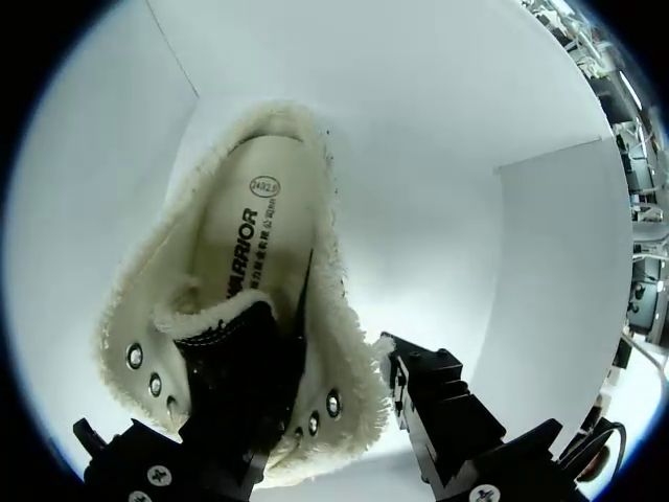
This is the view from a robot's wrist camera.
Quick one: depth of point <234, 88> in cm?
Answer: Point <234, 88> sits about 11.3 cm away.
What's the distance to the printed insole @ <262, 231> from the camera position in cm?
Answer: About 11.0 cm from the camera.
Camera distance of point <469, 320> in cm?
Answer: It's about 17.1 cm away.
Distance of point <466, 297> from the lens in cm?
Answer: It's roughly 16.9 cm from the lens.
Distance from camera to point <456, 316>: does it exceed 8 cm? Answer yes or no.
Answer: Yes
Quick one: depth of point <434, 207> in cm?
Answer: Depth: 15.7 cm.
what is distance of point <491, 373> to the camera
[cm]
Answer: Depth: 15.9 cm.
